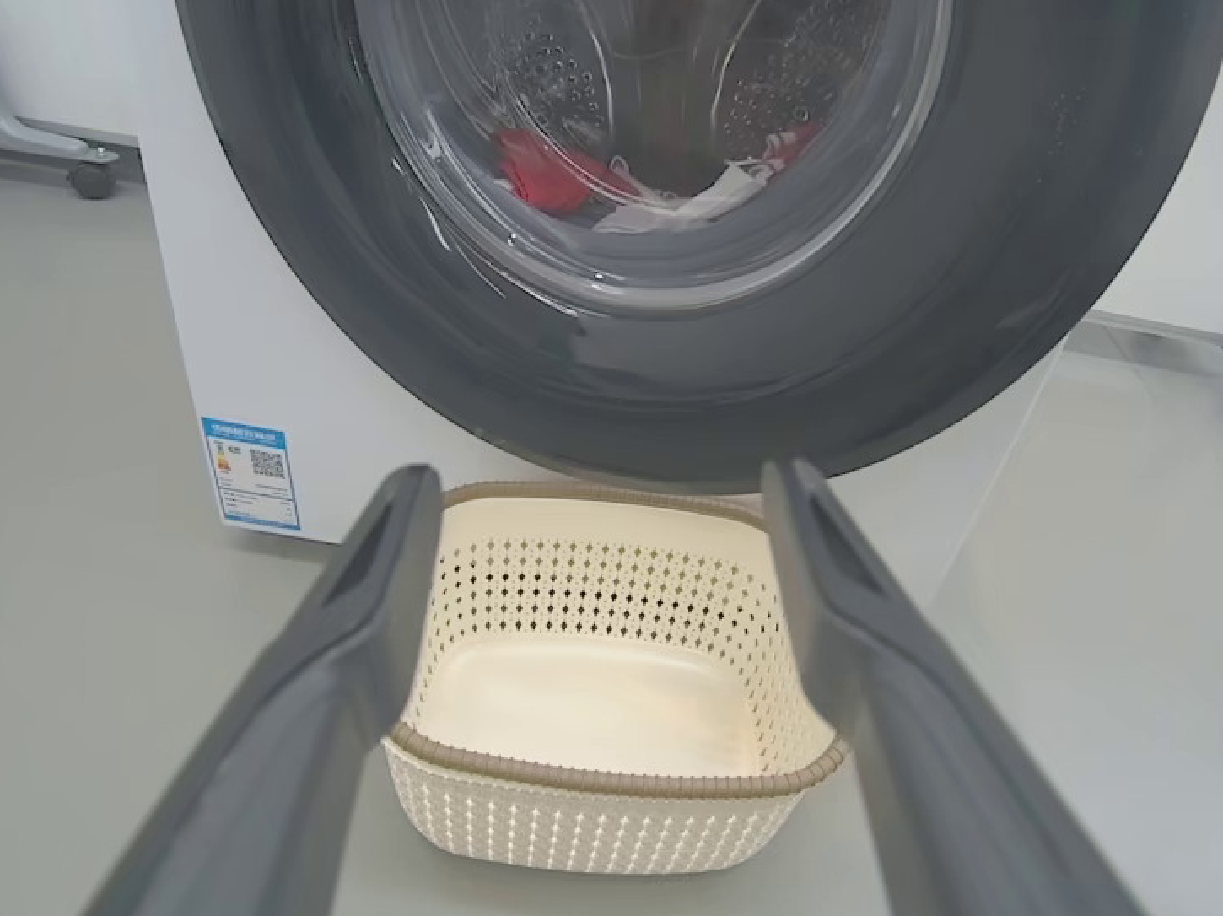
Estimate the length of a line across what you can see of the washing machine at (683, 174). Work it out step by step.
Real size ≈ 55.2 cm
Edges: (147, 174), (1174, 174)
Apparent size = 1174 - 147 = 1027 px
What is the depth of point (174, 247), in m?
0.544
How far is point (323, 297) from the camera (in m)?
0.507
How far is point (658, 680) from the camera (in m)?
0.622
